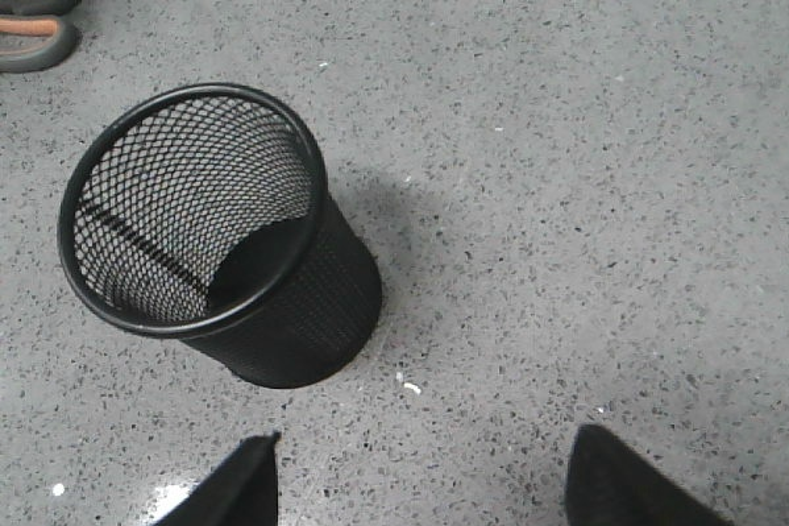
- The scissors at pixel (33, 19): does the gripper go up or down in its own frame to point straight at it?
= up
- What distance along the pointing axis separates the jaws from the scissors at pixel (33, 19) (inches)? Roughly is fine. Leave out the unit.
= 12
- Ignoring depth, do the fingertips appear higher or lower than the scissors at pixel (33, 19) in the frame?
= lower
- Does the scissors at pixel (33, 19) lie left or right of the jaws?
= left
